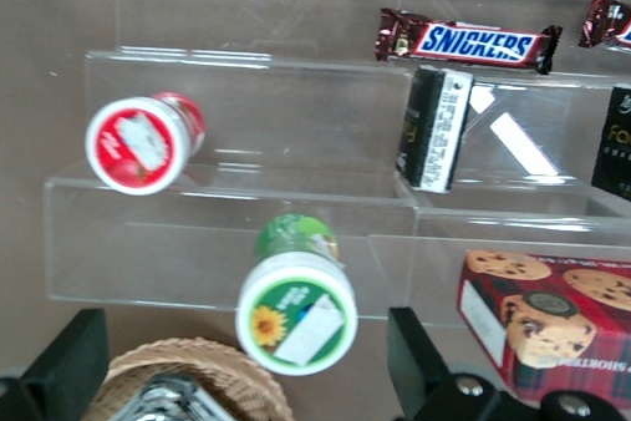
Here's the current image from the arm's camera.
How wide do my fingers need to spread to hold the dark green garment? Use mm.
I'd need a view that shows the dark green garment, and this one doesn't.

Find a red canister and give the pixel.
(141,142)

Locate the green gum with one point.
(296,303)

